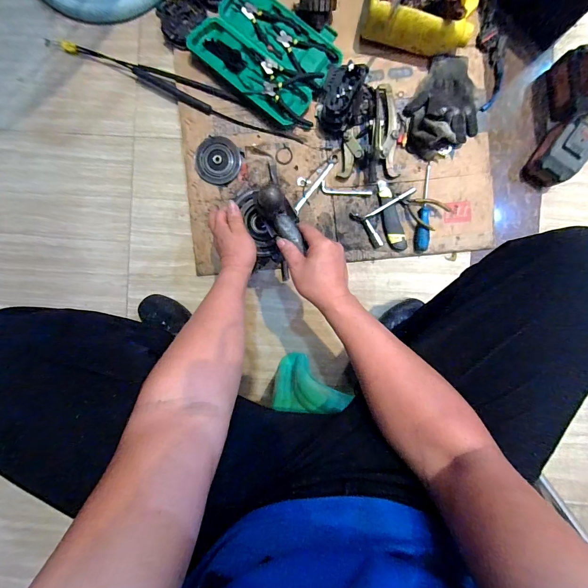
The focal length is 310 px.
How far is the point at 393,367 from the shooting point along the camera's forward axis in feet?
1.144

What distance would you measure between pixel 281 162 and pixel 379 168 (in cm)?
22.6

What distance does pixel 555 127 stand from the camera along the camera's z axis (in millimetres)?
671

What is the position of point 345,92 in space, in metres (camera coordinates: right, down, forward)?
(0.106, -0.416, 0.635)

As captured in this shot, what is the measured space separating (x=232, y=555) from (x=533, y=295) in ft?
1.313

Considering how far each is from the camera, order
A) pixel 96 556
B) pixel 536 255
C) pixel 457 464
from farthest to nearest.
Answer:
pixel 536 255
pixel 457 464
pixel 96 556

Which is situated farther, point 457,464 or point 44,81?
point 44,81

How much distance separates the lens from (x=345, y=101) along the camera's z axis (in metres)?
0.637

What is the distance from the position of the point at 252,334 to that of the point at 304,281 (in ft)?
1.195

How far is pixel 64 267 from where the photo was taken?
0.759 m

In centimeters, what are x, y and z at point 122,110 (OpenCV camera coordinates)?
(-41.9, -44.6, 75.0)

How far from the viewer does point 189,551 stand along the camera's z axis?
0.231 meters

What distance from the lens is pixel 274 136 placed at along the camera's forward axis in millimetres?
722

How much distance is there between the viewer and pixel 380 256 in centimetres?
71.2

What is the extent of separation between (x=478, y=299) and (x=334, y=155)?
1.603 ft

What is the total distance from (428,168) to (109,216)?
30.24 inches

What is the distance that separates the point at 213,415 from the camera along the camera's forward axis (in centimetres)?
30.4

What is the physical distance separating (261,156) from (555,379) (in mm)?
673

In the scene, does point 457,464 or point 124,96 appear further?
point 124,96

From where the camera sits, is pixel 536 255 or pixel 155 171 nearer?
pixel 536 255

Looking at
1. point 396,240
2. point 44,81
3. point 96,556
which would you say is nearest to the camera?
point 96,556

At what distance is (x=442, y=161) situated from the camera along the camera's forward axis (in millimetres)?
699

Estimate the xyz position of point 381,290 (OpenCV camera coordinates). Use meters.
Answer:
(0.207, -0.008, 0.726)
